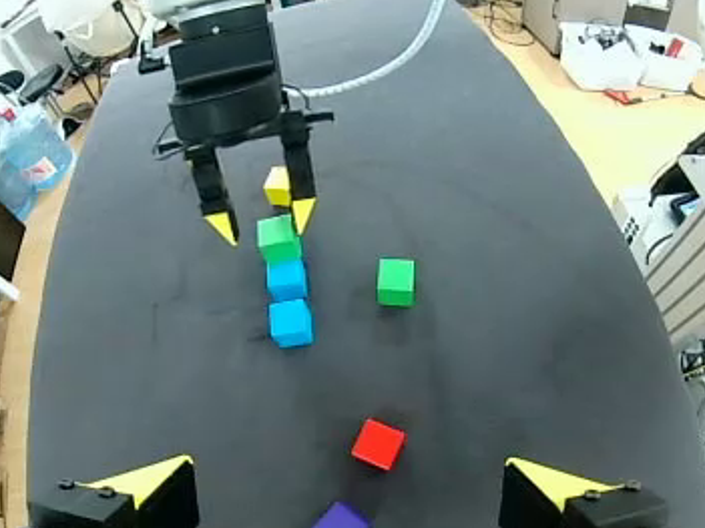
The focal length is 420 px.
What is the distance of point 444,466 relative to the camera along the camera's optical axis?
0.30 meters

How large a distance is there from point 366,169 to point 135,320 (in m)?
0.30

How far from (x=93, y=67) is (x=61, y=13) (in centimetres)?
83.2

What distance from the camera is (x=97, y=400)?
1.167 feet

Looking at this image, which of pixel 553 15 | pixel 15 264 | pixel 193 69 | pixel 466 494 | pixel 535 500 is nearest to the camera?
pixel 535 500

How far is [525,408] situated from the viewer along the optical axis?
1.026 feet

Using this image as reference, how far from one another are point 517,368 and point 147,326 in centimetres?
35.6

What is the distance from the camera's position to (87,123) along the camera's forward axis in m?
2.06

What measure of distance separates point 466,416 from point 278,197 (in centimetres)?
28.2

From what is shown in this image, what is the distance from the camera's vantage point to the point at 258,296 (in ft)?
1.30

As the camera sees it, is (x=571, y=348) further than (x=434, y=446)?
Yes

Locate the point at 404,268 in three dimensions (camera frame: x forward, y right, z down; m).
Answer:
(0.360, 0.045, 0.003)

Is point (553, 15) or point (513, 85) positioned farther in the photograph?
point (553, 15)

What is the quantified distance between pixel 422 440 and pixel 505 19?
8.298ft

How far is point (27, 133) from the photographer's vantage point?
4.948ft

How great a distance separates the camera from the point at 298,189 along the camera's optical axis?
0.34 m

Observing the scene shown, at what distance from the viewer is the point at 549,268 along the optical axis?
1.237 feet

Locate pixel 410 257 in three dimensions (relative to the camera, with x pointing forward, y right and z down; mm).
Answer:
(399, 55, -6)

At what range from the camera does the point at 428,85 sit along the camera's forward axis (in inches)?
21.15

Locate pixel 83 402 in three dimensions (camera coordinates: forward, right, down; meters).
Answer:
(0.355, -0.279, 0.136)

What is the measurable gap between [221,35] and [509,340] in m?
0.33

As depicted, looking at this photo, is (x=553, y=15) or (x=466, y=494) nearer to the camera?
(x=466, y=494)

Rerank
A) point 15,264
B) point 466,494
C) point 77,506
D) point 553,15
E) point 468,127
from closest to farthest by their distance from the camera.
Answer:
1. point 77,506
2. point 466,494
3. point 468,127
4. point 15,264
5. point 553,15
